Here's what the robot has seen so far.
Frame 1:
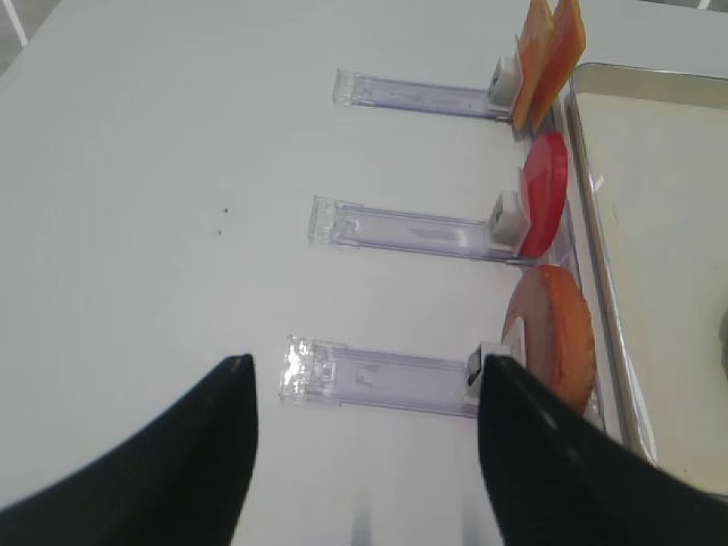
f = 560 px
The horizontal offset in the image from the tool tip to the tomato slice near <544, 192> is 4.4 inches right.
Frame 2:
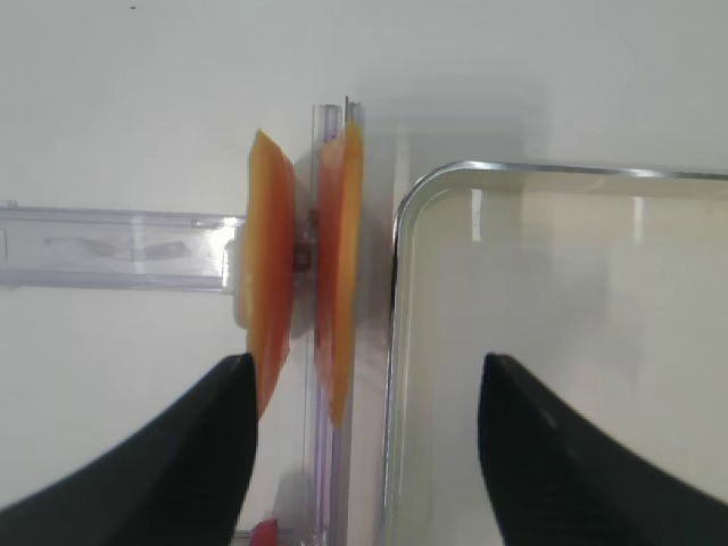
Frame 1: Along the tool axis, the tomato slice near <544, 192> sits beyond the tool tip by 9.0 inches.
